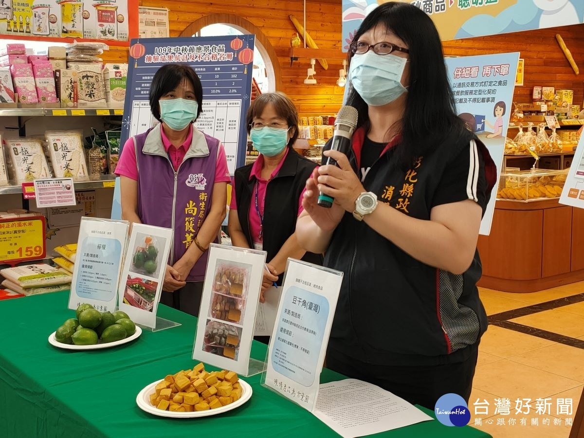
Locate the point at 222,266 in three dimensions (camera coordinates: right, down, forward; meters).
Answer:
(-0.19, 0.13, 1.68)

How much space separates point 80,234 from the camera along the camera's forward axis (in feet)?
7.13

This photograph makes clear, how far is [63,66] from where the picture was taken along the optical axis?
3867 mm

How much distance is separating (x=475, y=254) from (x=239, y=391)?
0.67m

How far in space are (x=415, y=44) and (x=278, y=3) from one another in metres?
9.24

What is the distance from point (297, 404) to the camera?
1435 millimetres

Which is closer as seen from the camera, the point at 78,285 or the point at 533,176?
the point at 78,285

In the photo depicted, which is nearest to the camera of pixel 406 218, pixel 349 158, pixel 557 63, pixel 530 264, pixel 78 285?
pixel 406 218

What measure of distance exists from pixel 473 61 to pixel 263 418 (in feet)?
9.53

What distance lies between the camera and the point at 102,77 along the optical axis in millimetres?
3982

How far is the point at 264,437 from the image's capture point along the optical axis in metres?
1.29

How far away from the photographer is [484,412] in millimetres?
3336

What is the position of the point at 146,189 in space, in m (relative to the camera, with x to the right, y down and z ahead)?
(-0.63, -0.13, 2.70)

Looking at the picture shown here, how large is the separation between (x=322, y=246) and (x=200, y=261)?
123cm

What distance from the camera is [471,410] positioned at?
3365 millimetres

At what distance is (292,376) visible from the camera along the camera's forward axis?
4.73ft

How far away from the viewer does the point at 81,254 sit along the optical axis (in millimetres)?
2166

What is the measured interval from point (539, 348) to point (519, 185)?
2008 mm

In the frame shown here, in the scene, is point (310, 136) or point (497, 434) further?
point (310, 136)

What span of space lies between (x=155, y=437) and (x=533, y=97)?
12.8 m

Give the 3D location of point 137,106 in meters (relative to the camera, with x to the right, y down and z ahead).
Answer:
(-0.93, -0.68, 3.79)

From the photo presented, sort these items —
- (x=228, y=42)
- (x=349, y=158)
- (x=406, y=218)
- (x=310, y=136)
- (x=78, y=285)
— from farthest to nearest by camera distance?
(x=310, y=136) > (x=228, y=42) > (x=78, y=285) > (x=349, y=158) > (x=406, y=218)

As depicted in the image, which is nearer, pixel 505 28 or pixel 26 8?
pixel 505 28
